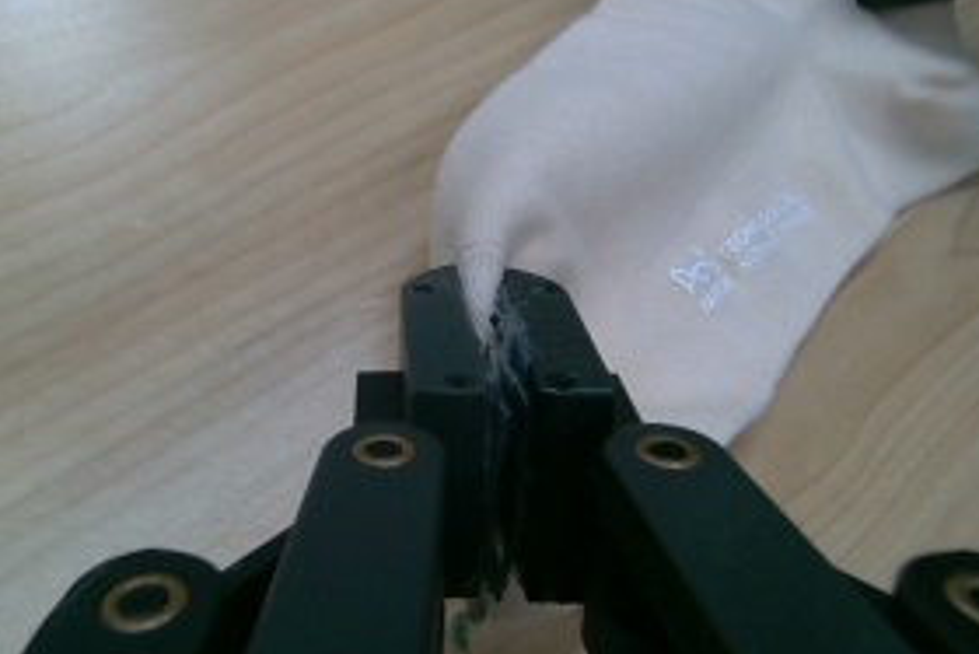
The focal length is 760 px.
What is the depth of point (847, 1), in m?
0.183
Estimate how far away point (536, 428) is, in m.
0.080
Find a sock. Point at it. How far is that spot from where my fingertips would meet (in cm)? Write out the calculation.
Where the fingertips would meet: pixel (467, 372), depth ≈ 11.4 cm
Sock: pixel (694, 162), depth ≈ 15.2 cm
Forward = object depth − fingertip depth = 15.2 − 11.4 = 3.8 cm
Right of the fingertips ≈ 4.9 cm
Down from the fingertips ≈ -4.0 cm
Total distance = √(forward² + right² + down²) = √(3.8² + 4.9² + (-4.0)²) = 7.4 cm
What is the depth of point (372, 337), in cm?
13.4
